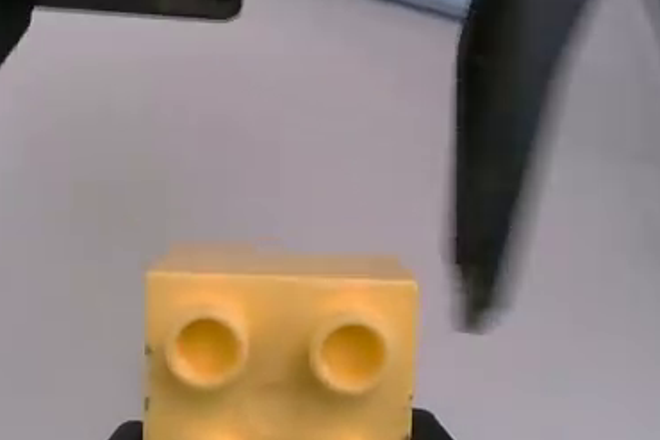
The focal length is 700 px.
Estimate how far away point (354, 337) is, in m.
0.083
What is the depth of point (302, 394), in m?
0.084
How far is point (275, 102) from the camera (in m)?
0.397
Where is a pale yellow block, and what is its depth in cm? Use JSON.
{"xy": [280, 357], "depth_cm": 8.4}
